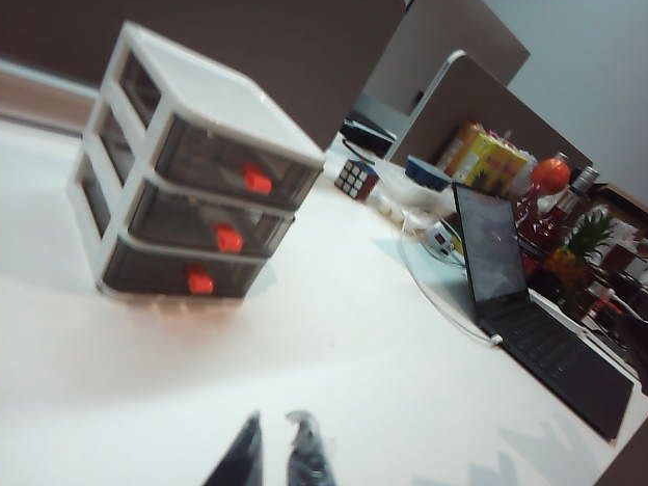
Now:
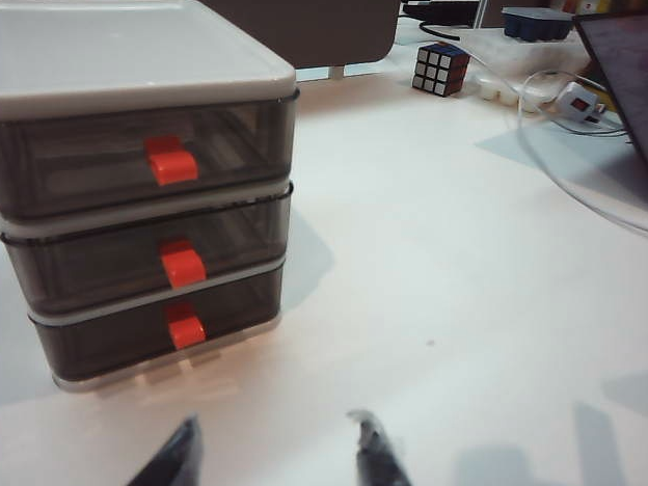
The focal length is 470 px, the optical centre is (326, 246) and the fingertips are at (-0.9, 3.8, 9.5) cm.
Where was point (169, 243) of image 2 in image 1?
[221, 223]
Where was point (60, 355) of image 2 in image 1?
[115, 270]
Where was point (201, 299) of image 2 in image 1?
[211, 267]
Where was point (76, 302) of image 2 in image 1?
[155, 237]
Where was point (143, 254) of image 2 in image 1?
[197, 224]
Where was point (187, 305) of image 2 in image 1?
[202, 268]
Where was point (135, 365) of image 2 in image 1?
[157, 295]
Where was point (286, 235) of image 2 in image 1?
[276, 245]
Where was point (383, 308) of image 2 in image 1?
[306, 316]
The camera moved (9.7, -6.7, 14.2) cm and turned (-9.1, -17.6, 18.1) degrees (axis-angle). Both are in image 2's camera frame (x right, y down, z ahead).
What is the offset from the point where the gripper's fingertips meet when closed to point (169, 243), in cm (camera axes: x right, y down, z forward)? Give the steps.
In image 1: (221, 223)
Lens distortion: small
Corrected for the turn = (221, 223) rotated by (9.1, 17.6, -18.1) degrees = (351, 160)
Parallax in x = 351 - 169 = 182 px
Pixels from centre = 351 - 326 = 25 px
Depth = (focal length * move right - pixels from centre * move ahead) / parallax = (470 * 9.7 - 25 * 14.2) / 182 = (4559 - 355) / 182 = 4204 / 182 = 23.1 cm
Right of the camera = (x - centre x) * depth / focal length = (169 - 326) * 23.1 / 470 = -7.7 cm
Down from the camera = (y - centre y) * depth / focal length = (243 - 246) * 23.1 / 470 = -0.1 cm
From the fingertips = (right, down, depth) - fingertips = (-7.7, -0.1, 23.1) - (-0.9, 3.8, 9.5) = (-6.8, -3.9, 13.6) cm
Would closing now pinch that exact spot? no
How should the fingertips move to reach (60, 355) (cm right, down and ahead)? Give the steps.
In image 1: (115, 270)
Lens distortion: small
Corrected for the turn = (115, 270) rotated by (9.1, 17.6, -18.1) degrees = (275, 234)
Parallax in x = 275 - 60 = 215 px
Pixels from centre = 275 - 326 = -51 px
Depth = (focal length * move right - pixels from centre * move ahead) / parallax = (470 * 9.7 - (-51) * 14.2) / 215 = (4559 - (-724.2)) / 215 = 5283.2 / 215 = 24.6 cm
Right of the camera = (x - centre x) * depth / focal length = (60 - 326) * 24.6 / 470 = -13.9 cm
Down from the camera = (y - centre y) * depth / focal length = (355 - 246) * 24.6 / 470 = 5.7 cm
From the fingertips = (right, down, depth) - fingertips = (-13.9, 5.7, 24.6) - (-0.9, 3.8, 9.5) = (-13.0, 1.9, 15.1) cm
Would closing now pinch that exact spot? no
